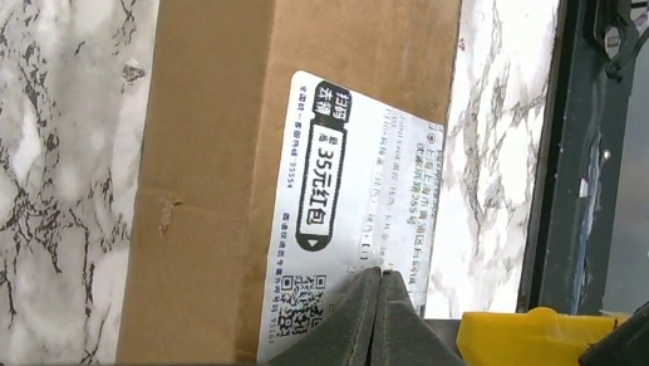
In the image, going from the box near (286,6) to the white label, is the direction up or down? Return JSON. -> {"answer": "down"}
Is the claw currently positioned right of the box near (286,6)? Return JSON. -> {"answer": true}
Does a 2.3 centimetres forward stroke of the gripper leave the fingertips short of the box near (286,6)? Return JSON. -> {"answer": true}
